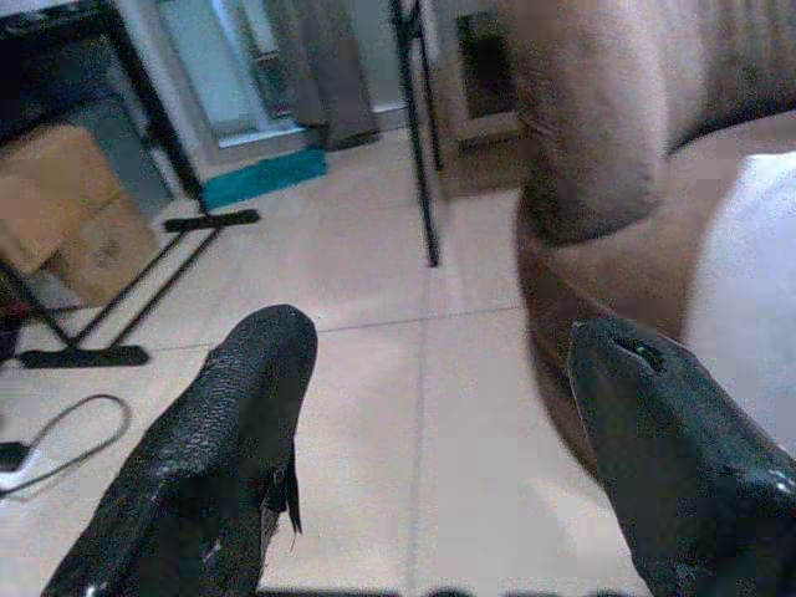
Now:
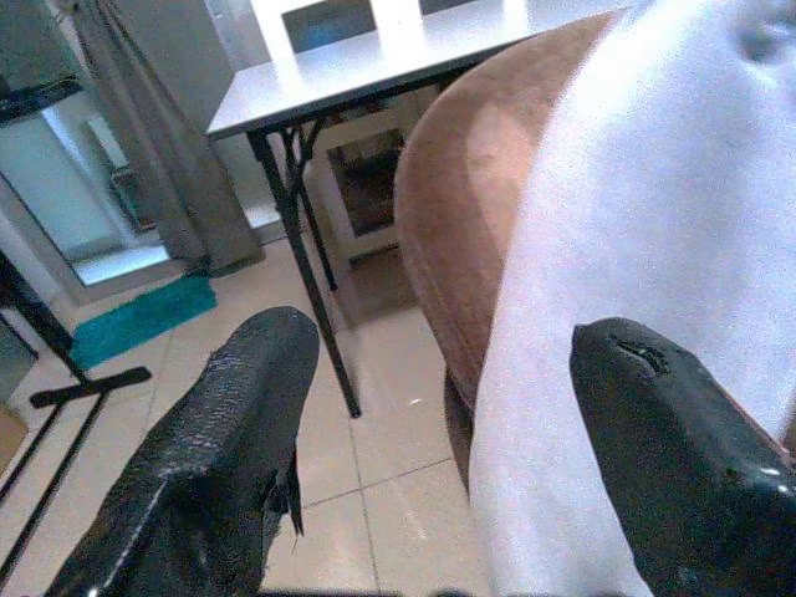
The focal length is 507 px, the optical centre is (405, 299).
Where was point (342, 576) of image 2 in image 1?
[390, 380]
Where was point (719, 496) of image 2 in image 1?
on the gripper
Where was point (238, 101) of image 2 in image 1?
out of view
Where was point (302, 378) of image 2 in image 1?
on the gripper
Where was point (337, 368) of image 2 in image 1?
[423, 207]
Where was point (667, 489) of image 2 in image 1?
on the gripper
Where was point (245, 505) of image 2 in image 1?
on the gripper
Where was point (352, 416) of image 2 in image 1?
[431, 265]
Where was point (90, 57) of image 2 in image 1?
out of view
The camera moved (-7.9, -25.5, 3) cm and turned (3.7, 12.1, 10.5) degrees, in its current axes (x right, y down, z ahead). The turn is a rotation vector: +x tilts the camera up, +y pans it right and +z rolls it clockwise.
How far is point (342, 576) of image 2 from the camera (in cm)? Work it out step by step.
Match in image 1: (390, 380)
Lens distortion: small
Without the rotation = (390, 380) rotated by (-3.7, -12.1, -10.5) degrees = (299, 428)
Disparity in y = 428 − 576 = -148 px
Pixels from centre = 428 − 299 = 129 px
Depth = (focal length × move down − pixels from centre × move ahead) / disparity = (507 × (-25.5) − 129 × 3) / (-148) = (-12928.5 − 387) / (-148) = -13315.5 / (-148) = 90.0 cm
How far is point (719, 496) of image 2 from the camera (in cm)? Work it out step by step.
Match in image 1: it moves with the camera, so can't triangulate
Estimated depth ≈ 6.0 cm
